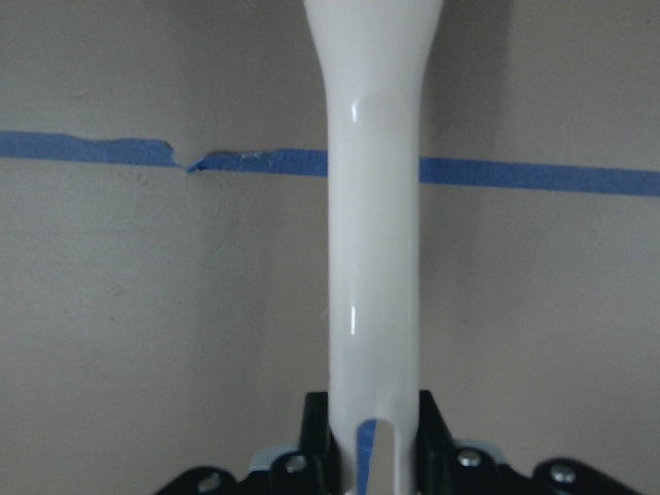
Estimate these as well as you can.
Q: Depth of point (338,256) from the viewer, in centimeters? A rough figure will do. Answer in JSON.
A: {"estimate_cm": 13}
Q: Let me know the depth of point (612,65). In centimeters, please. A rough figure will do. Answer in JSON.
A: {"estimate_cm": 17}
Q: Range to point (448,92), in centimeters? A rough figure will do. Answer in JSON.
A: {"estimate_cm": 17}
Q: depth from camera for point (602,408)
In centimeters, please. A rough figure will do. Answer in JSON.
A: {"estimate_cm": 23}
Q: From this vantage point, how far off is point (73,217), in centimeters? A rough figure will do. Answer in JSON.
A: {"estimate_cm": 19}
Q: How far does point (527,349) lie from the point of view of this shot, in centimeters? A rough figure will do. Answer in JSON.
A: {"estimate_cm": 21}
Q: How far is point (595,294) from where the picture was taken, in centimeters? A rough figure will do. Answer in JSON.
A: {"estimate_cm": 20}
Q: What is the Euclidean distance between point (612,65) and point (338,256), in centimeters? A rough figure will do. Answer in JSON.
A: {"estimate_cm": 12}
